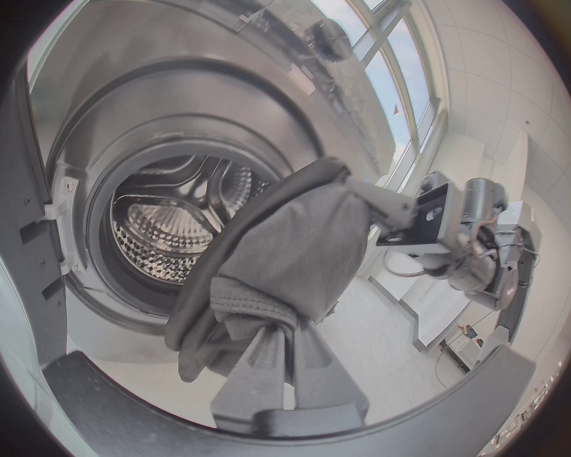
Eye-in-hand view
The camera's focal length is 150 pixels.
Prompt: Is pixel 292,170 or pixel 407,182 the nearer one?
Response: pixel 292,170

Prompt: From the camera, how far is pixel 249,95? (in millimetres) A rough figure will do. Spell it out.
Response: one hundred twenty-five millimetres

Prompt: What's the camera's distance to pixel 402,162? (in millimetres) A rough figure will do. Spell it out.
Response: one thousand five hundred eighty-eight millimetres

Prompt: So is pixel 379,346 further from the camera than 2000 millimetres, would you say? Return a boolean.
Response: false

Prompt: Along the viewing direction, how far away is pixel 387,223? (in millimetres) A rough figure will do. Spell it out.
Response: one hundred twenty millimetres

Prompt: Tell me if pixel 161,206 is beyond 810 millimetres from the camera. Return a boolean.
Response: false

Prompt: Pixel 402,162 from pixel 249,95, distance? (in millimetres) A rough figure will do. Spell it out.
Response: two thousand two hundred forty-two millimetres

